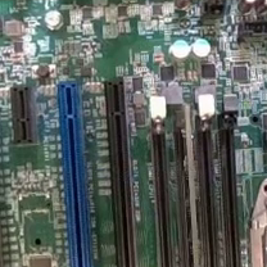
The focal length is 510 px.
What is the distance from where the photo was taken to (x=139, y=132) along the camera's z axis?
0.763 ft

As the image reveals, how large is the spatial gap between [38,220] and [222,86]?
0.10 metres

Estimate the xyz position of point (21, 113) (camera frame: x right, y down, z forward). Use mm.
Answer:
(-48, -8, 223)

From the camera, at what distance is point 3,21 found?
234 mm

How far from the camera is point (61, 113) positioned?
0.734 feet

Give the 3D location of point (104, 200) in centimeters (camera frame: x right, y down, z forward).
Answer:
(-1.3, 3.1, 23.2)

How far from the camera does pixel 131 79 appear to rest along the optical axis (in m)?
0.23

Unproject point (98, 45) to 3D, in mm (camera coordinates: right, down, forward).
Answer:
(-16, -40, 234)

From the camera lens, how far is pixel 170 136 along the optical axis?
230 mm

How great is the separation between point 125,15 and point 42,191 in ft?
0.29

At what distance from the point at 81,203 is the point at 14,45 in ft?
0.25

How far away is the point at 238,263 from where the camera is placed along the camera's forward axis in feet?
0.74

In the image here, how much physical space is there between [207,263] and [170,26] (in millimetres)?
110

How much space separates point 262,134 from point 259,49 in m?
0.04

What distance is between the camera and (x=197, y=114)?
0.750 ft

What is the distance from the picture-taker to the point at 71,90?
0.22 m

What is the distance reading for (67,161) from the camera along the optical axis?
0.22m
